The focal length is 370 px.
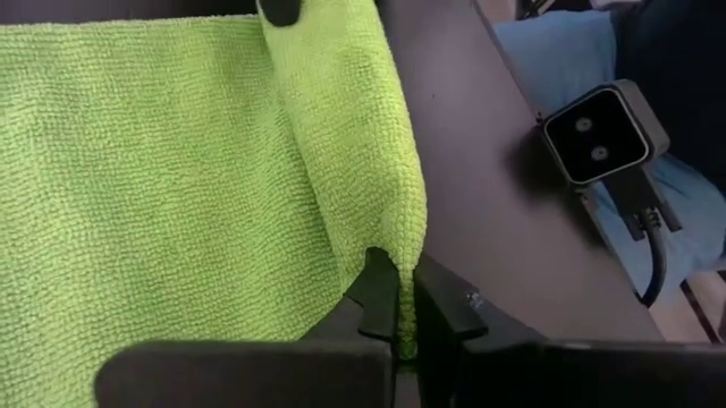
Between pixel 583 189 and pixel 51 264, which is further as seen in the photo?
pixel 583 189

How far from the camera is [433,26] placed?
0.219 metres

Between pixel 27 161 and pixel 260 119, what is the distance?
73mm

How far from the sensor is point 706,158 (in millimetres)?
584

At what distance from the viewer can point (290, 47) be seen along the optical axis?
12.7cm

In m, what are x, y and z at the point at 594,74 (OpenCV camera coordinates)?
(0.400, -0.233, 0.635)

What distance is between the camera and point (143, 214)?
0.390 feet

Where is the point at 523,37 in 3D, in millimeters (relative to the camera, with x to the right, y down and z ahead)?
(284, -306, 658)

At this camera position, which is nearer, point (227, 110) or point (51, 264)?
point (51, 264)

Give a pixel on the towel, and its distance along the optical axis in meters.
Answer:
(170, 170), 0.127 meters

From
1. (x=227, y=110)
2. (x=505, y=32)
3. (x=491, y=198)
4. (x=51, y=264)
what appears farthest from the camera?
(x=505, y=32)

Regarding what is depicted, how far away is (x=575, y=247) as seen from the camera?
0.676 feet

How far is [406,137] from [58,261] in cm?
10.8

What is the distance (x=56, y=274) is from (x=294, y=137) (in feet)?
0.274

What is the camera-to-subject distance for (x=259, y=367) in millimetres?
35

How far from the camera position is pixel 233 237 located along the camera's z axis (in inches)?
4.97

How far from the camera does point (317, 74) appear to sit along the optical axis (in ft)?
0.395

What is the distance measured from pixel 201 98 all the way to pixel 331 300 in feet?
0.299
